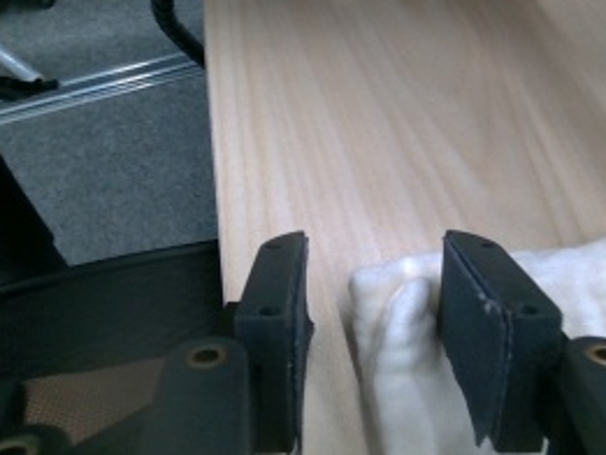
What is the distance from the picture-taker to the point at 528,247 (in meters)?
0.118

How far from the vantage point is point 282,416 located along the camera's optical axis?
0.236 ft

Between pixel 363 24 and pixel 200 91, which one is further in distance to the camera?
pixel 200 91

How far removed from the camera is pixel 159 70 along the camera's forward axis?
1.220 metres

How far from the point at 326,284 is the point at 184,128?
1047mm

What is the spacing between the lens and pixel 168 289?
0.984 feet

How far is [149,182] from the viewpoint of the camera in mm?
1043

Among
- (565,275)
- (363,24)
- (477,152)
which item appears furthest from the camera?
(363,24)

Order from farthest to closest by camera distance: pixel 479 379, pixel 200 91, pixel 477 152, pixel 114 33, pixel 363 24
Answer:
pixel 114 33, pixel 200 91, pixel 363 24, pixel 477 152, pixel 479 379

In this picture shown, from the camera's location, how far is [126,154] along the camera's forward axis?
109.6cm

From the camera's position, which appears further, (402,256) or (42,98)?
(42,98)

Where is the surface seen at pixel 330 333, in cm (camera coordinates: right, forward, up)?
(0.7, 11.5, -2.4)

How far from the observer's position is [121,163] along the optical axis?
1.084m

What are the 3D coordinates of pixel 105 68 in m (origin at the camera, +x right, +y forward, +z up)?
(-0.476, 1.260, 0.385)

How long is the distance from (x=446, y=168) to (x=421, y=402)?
67mm

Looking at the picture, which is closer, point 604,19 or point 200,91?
point 604,19

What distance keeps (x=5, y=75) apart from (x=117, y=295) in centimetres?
122.4

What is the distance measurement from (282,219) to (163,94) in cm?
113.2

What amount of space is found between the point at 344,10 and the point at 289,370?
14.2cm

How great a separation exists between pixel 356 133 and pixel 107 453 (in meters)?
0.109

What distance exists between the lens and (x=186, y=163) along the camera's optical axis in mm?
1054

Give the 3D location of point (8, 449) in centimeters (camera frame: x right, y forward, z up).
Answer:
(-3.3, 5.7, -2.5)

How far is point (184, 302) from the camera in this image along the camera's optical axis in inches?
11.51
